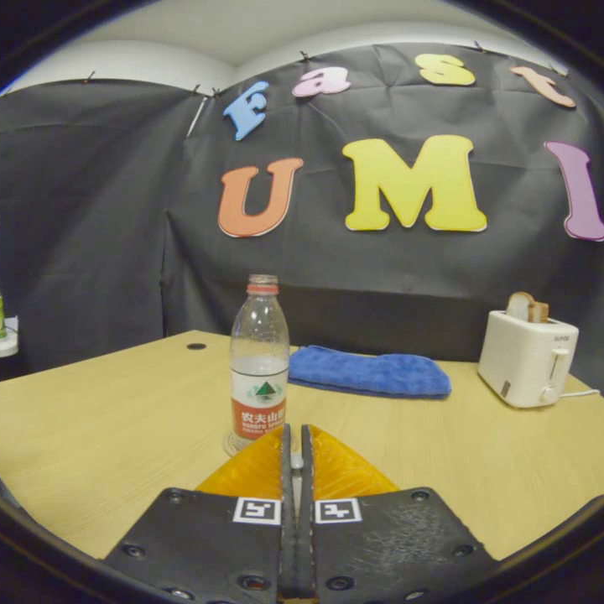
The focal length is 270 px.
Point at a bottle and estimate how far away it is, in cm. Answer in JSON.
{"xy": [257, 345], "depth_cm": 24.7}
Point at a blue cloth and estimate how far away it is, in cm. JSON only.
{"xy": [402, 376], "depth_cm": 47.7}
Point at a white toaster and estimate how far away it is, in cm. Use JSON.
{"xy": [528, 349], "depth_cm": 31.6}
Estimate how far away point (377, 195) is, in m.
0.628
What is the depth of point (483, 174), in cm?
46.8
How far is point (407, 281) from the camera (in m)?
0.608
